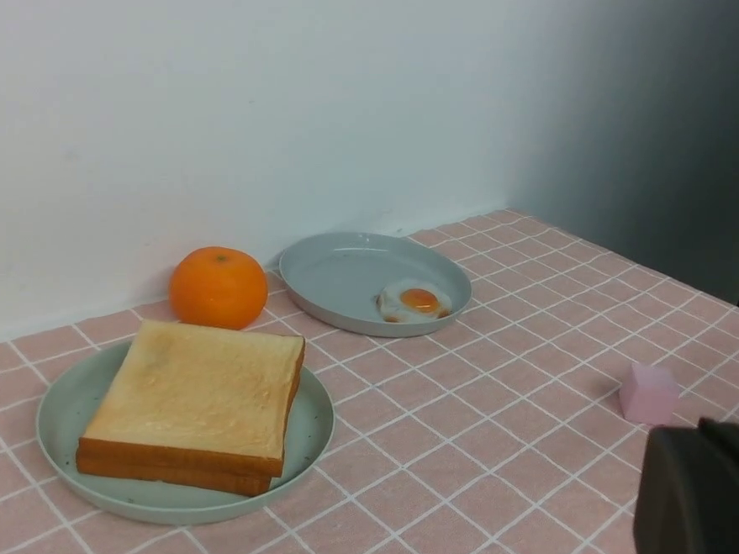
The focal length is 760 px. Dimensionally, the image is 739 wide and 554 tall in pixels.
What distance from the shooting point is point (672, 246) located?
4.958ft

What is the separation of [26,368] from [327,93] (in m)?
0.358

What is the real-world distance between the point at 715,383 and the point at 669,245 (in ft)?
2.768

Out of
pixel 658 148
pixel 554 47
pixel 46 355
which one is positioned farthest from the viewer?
pixel 658 148

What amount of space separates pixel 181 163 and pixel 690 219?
1.191 m

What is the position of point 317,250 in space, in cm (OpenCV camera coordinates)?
(-5.5, -2.8, 80.3)

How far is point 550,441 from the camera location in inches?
23.74

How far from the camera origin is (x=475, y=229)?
1014 mm

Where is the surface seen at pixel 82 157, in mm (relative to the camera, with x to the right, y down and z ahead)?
(-217, -90, 590)

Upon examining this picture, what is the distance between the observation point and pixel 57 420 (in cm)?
51.9

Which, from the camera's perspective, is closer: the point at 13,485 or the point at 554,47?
the point at 13,485

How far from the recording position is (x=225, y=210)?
704 mm

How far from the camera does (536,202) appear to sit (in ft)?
3.537

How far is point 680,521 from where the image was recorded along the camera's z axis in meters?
0.092

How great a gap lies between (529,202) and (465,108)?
0.234 meters

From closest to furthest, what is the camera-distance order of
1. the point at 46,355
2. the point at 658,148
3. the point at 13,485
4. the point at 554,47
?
the point at 13,485
the point at 46,355
the point at 554,47
the point at 658,148

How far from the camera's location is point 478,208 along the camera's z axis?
985 millimetres

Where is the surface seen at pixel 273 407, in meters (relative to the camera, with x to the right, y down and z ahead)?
(-0.064, 0.088, 0.511)

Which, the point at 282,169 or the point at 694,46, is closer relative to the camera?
the point at 282,169

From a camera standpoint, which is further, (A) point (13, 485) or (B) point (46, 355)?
(B) point (46, 355)

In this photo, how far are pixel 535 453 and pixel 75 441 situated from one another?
33.4cm

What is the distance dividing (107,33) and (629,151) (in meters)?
0.887

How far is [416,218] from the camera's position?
90.6 cm
